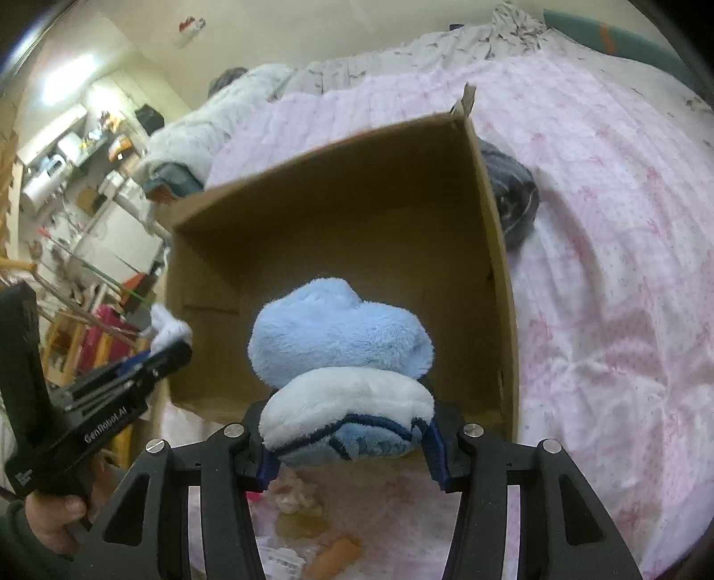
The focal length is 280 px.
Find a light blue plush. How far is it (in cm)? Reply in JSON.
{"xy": [321, 325], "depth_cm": 9.1}
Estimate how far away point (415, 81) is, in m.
0.523
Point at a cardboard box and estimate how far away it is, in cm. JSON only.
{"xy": [390, 210], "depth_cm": 24.0}
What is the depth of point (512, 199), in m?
0.207
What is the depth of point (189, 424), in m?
0.293
